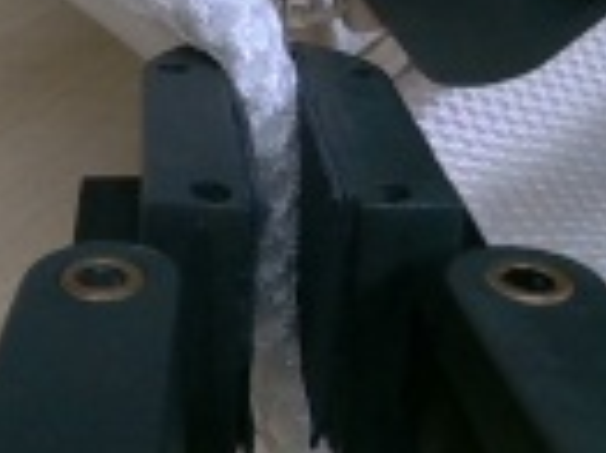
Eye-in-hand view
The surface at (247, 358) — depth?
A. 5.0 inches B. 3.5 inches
B.
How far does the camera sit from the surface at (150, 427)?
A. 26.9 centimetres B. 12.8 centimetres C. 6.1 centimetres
C.
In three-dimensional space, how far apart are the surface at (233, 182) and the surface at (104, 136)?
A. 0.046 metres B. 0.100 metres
B.
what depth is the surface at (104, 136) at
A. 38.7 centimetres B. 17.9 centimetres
B.
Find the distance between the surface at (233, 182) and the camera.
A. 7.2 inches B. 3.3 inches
B.
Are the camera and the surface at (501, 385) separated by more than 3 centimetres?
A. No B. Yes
B.
